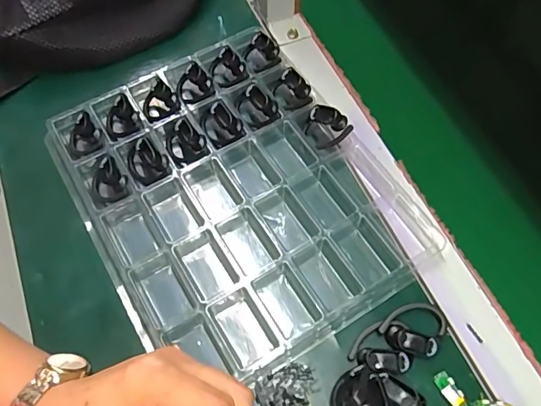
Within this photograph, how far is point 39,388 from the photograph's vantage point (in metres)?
0.252

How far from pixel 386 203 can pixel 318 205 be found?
60 millimetres

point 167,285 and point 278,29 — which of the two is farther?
point 278,29

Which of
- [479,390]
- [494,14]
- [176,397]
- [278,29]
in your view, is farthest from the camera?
[494,14]

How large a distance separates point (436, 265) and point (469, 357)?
0.072 m

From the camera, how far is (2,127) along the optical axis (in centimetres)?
45.2

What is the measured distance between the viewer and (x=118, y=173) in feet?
1.280

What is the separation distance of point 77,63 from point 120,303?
274mm

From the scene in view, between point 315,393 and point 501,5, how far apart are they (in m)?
0.651

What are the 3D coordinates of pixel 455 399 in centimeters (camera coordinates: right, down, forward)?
(13.1, 13.9, 32.9)

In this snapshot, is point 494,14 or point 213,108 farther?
point 494,14

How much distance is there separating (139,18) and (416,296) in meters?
0.391

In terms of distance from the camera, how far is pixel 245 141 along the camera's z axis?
41.4 cm

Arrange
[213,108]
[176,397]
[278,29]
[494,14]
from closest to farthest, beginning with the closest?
[176,397] → [213,108] → [278,29] → [494,14]

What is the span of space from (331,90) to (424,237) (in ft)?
0.576

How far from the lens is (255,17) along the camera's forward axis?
52.9 cm

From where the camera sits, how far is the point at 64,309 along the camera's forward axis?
377mm

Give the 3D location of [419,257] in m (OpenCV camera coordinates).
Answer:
(0.116, 0.043, 0.360)

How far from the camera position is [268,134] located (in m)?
0.435

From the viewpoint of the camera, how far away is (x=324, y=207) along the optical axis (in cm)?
42.0

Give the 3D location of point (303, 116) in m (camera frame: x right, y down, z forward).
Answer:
(0.031, -0.080, 0.431)

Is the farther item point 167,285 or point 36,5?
point 36,5

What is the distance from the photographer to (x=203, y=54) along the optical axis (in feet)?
1.540
